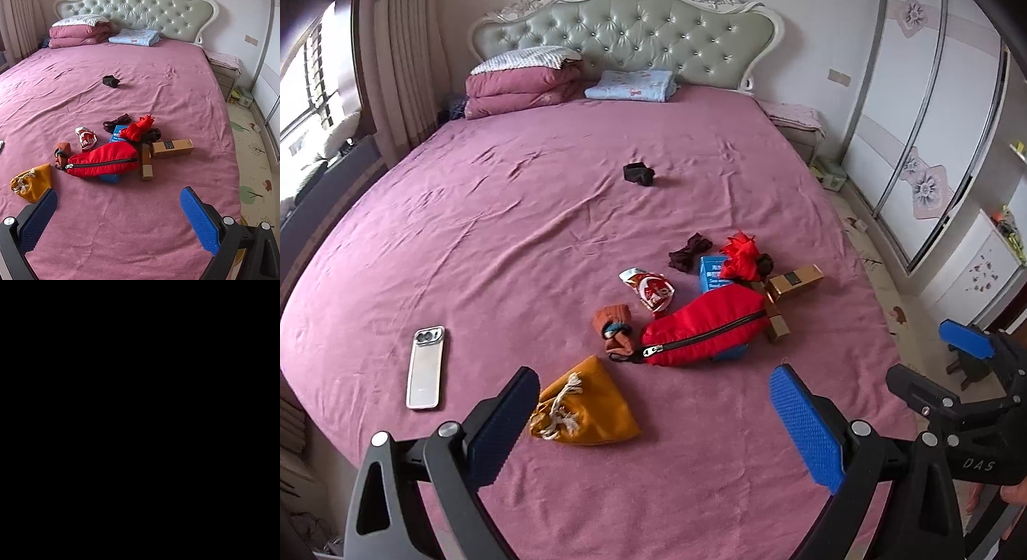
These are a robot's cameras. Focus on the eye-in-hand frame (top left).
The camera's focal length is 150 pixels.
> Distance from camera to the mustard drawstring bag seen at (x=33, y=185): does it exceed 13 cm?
Yes
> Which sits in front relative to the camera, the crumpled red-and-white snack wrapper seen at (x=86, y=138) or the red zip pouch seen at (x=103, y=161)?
That's the red zip pouch.
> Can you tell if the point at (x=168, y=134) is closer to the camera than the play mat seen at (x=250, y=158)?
Yes
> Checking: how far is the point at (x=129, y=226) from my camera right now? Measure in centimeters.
Roughly 31 cm from the viewpoint.
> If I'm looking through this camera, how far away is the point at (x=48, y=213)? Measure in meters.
0.08 m or so.
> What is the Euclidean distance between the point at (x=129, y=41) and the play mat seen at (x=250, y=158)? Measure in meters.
Around 1.57 m, point to point.
